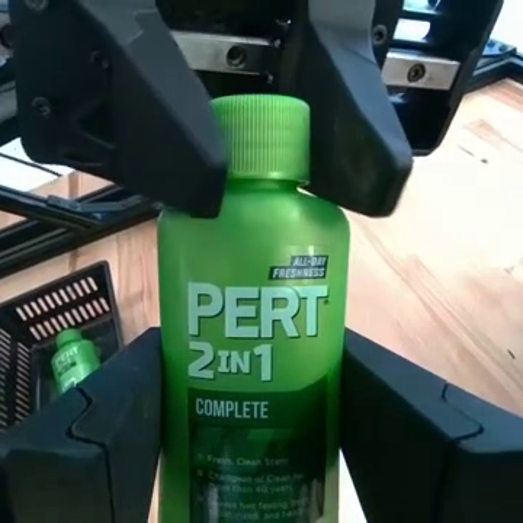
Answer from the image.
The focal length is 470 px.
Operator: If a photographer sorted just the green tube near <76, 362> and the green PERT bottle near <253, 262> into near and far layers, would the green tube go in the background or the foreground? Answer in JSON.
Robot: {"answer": "the background"}
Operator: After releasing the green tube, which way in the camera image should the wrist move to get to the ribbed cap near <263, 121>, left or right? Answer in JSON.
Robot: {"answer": "right"}
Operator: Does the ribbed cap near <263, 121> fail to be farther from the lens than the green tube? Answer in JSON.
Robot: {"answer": "yes"}
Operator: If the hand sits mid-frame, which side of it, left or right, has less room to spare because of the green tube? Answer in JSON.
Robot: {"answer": "left"}
